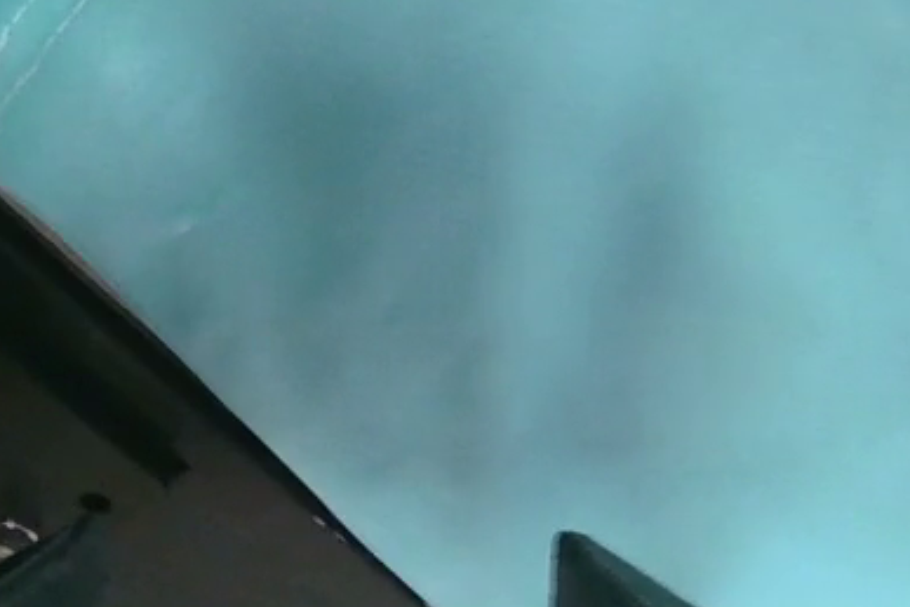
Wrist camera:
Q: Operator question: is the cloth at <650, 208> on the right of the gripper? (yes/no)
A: yes
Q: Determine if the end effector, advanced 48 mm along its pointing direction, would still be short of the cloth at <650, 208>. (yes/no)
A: no
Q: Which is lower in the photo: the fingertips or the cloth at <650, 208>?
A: the fingertips
